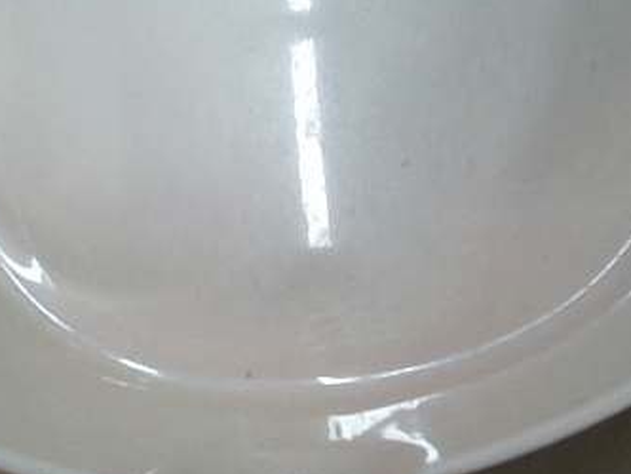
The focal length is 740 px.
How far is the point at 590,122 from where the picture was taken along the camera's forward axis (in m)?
0.165

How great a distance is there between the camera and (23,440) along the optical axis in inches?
5.10

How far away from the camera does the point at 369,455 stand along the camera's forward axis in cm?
13.3

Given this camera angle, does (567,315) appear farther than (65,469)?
Yes

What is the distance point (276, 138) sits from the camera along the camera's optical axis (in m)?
0.177

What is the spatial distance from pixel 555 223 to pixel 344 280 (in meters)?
0.051

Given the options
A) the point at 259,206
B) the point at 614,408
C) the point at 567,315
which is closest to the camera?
the point at 614,408

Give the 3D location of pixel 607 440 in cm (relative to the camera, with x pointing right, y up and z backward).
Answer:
(7.5, -5.2, -18.4)

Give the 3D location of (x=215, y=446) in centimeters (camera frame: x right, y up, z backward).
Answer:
(-1.9, -4.1, -14.2)

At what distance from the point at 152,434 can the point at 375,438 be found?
1.72 inches

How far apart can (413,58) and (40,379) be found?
0.108 m

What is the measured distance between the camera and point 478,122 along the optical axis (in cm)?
16.9

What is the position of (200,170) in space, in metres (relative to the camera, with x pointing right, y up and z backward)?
(-0.028, 0.016, -0.181)

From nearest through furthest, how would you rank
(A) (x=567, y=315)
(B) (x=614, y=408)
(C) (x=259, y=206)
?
(B) (x=614, y=408), (A) (x=567, y=315), (C) (x=259, y=206)

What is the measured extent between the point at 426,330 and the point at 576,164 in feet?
0.167

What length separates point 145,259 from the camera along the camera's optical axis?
0.185 meters

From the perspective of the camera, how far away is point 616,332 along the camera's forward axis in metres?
0.143

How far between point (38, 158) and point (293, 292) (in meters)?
0.071

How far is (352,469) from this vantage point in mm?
128

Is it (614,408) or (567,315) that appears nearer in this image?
(614,408)

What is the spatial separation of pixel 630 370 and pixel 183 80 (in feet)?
0.393

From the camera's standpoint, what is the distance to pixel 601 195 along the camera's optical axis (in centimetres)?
16.3

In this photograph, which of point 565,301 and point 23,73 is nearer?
point 565,301
